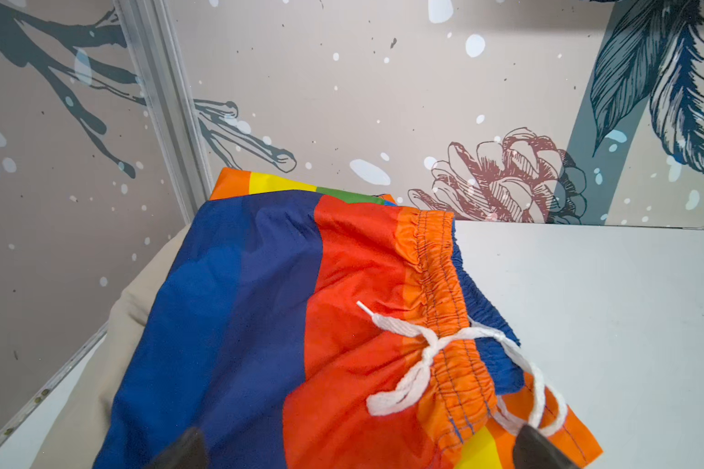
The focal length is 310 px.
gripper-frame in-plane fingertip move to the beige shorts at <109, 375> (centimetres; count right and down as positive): -15.5, 6.0
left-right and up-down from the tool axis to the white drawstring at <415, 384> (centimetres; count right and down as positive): 3.1, 3.6
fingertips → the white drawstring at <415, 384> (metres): 0.072
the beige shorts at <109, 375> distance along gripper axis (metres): 0.086
